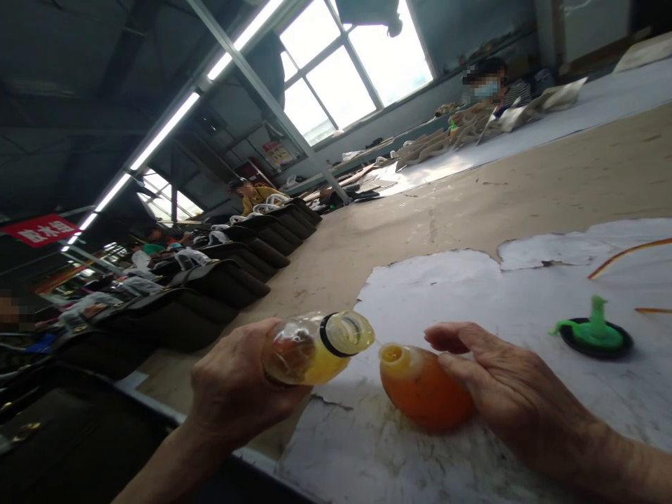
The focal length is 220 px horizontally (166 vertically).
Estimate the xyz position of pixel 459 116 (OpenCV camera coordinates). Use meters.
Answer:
(0.834, -1.216, 1.472)

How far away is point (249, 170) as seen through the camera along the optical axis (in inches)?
243.86

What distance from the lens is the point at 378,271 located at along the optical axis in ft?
1.464

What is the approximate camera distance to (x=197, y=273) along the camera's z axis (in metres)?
0.552

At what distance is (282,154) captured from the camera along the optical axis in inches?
215.56

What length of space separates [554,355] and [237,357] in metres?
0.262

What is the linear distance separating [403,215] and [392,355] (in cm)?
55.3

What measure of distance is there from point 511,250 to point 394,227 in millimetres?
318

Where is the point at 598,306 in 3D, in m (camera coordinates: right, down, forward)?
(0.182, 0.050, 0.146)

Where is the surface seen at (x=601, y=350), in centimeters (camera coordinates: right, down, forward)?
(20.8, 10.3, 16.4)

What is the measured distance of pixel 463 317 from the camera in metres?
0.257

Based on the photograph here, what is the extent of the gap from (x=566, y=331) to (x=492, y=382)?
11.8 cm

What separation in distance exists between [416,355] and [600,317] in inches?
5.40

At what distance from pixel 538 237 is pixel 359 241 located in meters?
0.392

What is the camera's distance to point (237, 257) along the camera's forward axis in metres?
0.668

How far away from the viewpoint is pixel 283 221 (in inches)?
32.21

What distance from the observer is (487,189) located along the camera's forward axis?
534 mm

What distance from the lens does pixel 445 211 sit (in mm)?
542
